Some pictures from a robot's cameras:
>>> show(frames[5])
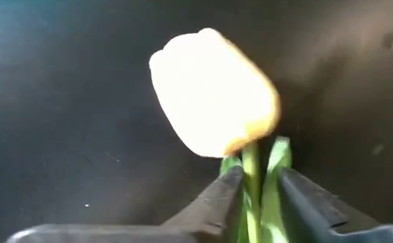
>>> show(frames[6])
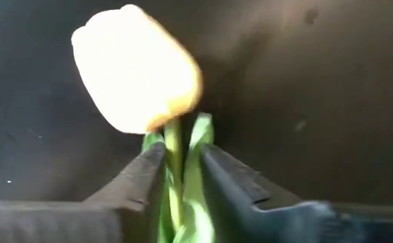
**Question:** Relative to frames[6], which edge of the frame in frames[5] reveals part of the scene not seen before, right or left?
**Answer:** Left.

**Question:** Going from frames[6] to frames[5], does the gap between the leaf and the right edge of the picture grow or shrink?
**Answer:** Shrink.

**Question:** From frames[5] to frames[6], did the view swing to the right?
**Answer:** Yes.

